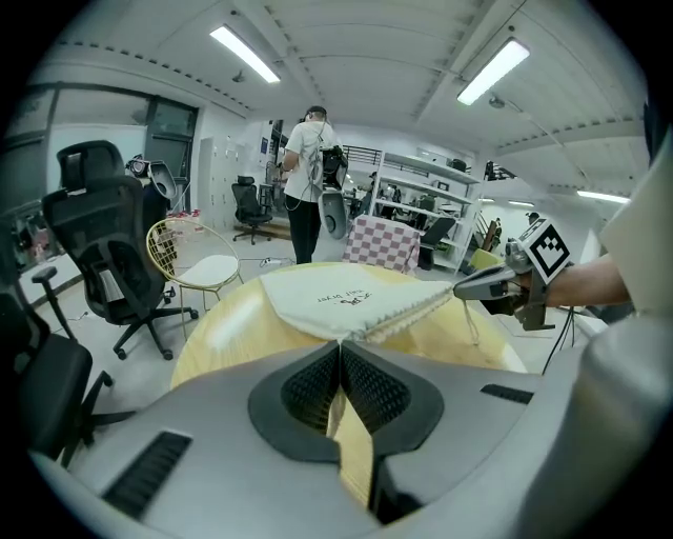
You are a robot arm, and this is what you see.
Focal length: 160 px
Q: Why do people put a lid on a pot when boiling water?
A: A lid keeps the heat in, so the water boils faster.
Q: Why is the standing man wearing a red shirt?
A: The standing man's shirt is white, not red.
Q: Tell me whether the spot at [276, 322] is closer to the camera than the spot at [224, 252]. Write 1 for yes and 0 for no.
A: 1
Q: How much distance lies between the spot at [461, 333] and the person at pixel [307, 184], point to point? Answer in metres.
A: Roughly 1.41 metres.
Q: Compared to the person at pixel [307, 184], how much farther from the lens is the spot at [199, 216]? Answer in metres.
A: Roughly 1.00 metres.
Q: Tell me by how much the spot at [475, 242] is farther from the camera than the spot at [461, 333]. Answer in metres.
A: Roughly 5.02 metres.
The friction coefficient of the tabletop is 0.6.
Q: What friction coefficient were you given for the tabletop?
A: 0.6
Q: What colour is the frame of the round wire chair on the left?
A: Yellow
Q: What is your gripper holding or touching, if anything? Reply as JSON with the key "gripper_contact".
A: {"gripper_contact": "edge of a cloth drawstring bag"}
